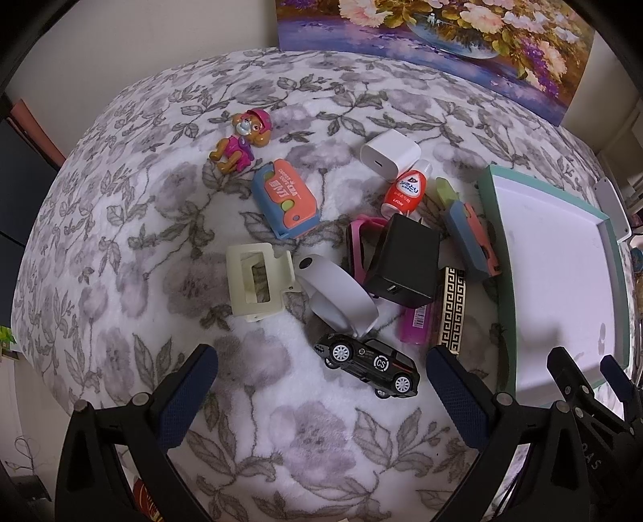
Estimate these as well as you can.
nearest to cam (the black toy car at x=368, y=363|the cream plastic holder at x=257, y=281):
The black toy car
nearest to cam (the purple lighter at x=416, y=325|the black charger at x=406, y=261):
The black charger
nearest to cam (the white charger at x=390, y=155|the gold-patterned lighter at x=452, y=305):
The gold-patterned lighter
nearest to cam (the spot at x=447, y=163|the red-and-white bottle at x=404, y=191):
The red-and-white bottle at x=404, y=191
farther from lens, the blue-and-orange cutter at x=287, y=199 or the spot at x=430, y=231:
The blue-and-orange cutter at x=287, y=199
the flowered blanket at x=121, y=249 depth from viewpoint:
20.2 centimeters
